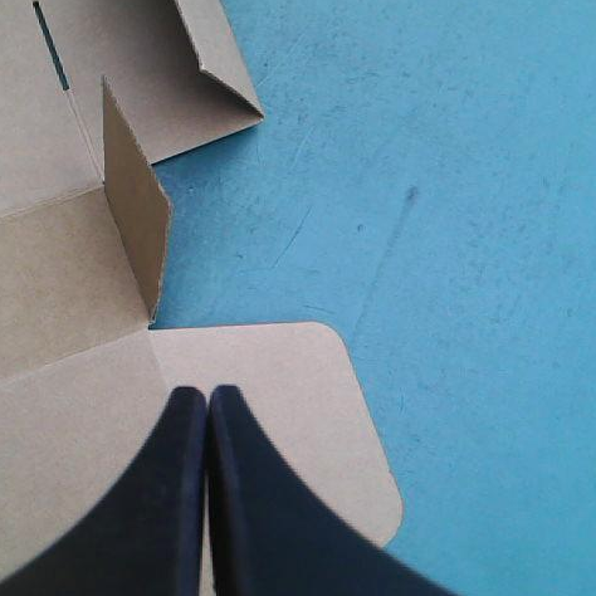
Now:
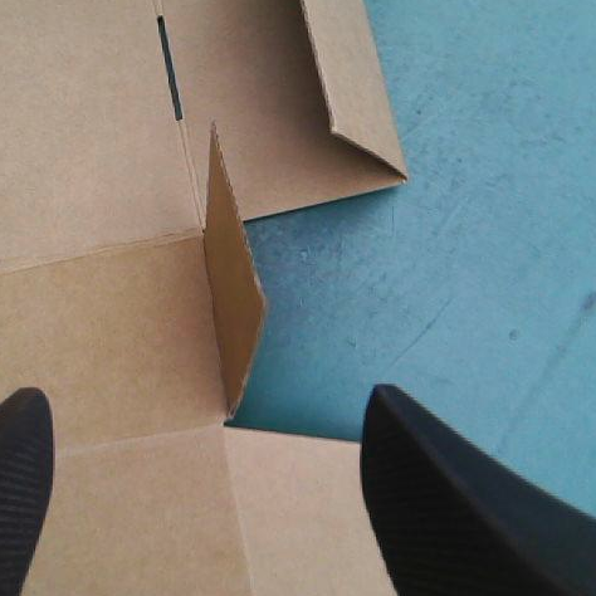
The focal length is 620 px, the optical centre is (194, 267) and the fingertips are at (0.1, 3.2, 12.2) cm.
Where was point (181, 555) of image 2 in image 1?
[130, 441]
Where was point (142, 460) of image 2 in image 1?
[84, 371]
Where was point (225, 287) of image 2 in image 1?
[131, 214]
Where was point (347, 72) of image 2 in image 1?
[206, 26]
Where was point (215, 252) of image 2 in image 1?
[118, 188]
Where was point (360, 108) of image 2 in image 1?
[220, 55]
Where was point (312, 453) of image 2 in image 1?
[222, 338]
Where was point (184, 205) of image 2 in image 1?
[82, 163]
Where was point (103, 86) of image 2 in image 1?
out of view
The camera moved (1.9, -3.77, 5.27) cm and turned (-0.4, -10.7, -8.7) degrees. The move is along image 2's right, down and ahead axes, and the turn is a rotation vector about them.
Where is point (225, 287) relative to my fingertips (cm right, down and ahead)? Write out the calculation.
Same point in image 1: (131, 214)
Lens distortion: small
With the camera's turn undone = (131, 214) rotated by (0.4, 10.7, 8.7) degrees = (256, 210)
Disparity in y = 210 - 287 = -77 px
Pixels from centre = 210 - 267 = -57 px
Depth = (focal length * move down - pixels from centre * move ahead) / disparity = (620 * (-3.77) - (-57) * 5.27) / (-77) = (-2337.4 - (-300.39)) / (-77) = -2037.01 / (-77) = 26.5 cm
Right of the camera = (x - centre x) * depth / focal length = (225 - 194) * 26.5 / 620 = 1.3 cm
Down from the camera = (y - centre y) * depth / focal length = (287 - 267) * 26.5 / 620 = 0.9 cm
Offset = (right, down, depth) - fingertips = (1.3, 0.9, 26.5) - (0.1, 3.2, 12.2) = (1.2, -2.3, 14.3) cm
Between the fingers? no
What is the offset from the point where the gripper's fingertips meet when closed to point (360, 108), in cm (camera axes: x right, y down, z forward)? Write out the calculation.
Same point in image 1: (220, 55)
Lens distortion: small
With the camera's turn undone = (220, 55) rotated by (0.4, 10.7, 8.7) degrees = (372, 59)
Disparity in y = 59 - 108 = -49 px
Pixels from centre = 59 - 267 = -208 px
Depth = (focal length * move down - pixels from centre * move ahead) / disparity = (620 * (-3.77) - (-208) * 5.27) / (-49) = (-2337.4 - (-1096.16)) / (-49) = -1241.24 / (-49) = 25.3 cm
Right of the camera = (x - centre x) * depth / focal length = (360 - 194) * 25.3 / 620 = 6.8 cm
Down from the camera = (y - centre y) * depth / focal length = (108 - 267) * 25.3 / 620 = -6.5 cm
Offset = (right, down, depth) - fingertips = (6.8, -6.5, 25.3) - (0.1, 3.2, 12.2) = (6.7, -9.7, 13.1) cm
Between the fingers? no
